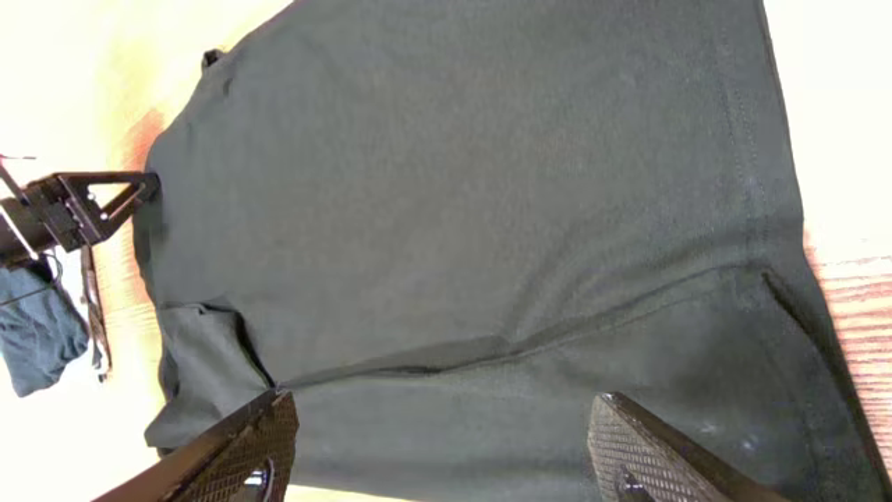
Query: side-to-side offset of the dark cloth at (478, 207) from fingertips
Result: 20 millimeters to the right
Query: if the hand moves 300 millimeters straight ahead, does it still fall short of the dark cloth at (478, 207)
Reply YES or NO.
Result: NO
